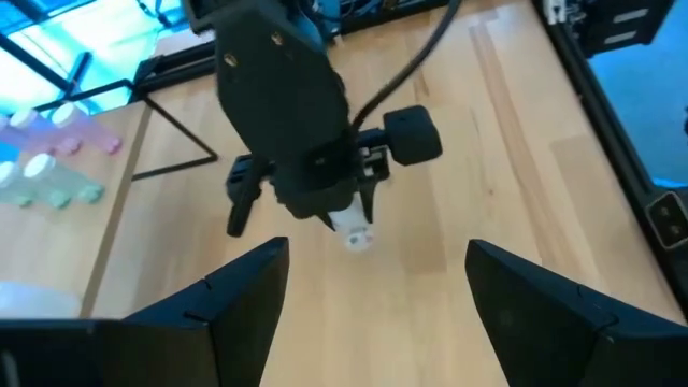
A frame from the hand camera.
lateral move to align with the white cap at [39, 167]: Left 30cm
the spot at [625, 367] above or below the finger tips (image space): Below
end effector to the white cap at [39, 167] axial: 22cm
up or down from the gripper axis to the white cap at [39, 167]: Down
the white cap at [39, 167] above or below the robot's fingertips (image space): Above
